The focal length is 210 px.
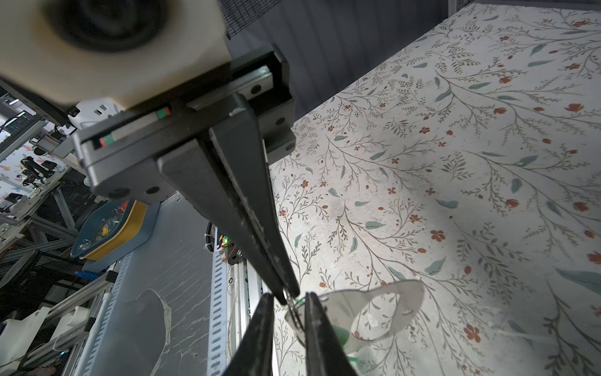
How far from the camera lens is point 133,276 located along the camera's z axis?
0.586m

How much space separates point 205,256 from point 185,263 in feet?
0.209

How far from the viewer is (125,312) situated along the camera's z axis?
1.685 ft

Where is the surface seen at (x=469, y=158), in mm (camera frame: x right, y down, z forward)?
(278, -36, 324)

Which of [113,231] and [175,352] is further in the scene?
[113,231]

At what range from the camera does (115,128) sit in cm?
9.1

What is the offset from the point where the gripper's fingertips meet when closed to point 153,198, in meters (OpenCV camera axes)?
(-0.074, -0.043, 0.022)

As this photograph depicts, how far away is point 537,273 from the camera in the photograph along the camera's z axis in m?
0.223

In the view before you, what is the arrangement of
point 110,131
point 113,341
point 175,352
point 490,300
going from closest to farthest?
point 110,131, point 490,300, point 175,352, point 113,341

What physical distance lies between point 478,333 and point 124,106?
0.346 metres

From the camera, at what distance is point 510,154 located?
0.299m

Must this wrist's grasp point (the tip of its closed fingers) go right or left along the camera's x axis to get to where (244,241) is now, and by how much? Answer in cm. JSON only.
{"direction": "left", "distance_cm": 1.8}

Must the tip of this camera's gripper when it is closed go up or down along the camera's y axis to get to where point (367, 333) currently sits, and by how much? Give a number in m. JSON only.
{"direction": "down", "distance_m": 0.126}

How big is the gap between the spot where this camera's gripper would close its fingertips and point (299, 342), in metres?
0.260

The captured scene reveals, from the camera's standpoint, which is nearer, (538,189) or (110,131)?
(110,131)

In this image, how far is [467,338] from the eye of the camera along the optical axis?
220 millimetres

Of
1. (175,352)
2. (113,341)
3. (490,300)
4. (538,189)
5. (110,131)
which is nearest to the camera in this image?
(110,131)

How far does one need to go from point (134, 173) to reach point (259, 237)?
5.8 cm

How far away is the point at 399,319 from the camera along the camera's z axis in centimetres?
25.5

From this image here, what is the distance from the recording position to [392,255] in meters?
0.300

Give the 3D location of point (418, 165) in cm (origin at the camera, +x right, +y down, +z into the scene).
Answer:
(22.1, -2.8, 35.8)

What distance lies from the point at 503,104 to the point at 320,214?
347 millimetres

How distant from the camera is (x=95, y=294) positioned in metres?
0.615

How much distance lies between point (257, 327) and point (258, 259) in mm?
25

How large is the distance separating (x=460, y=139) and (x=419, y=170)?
8.1 cm

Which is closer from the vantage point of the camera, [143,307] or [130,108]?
[130,108]

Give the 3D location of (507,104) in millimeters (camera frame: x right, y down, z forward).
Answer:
(356, -120, 343)
